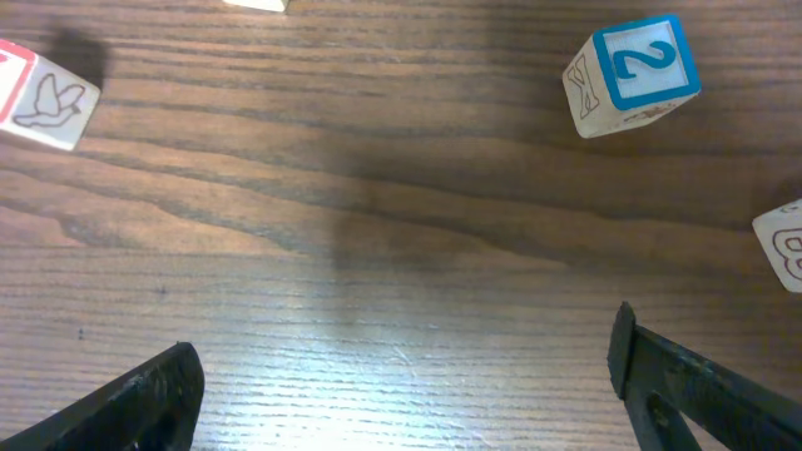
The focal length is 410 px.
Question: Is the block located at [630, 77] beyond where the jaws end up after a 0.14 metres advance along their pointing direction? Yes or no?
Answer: No.

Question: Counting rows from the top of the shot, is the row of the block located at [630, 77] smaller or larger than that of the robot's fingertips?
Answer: Smaller.

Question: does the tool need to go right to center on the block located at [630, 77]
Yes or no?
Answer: Yes.

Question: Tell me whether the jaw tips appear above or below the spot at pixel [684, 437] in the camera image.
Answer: Above.

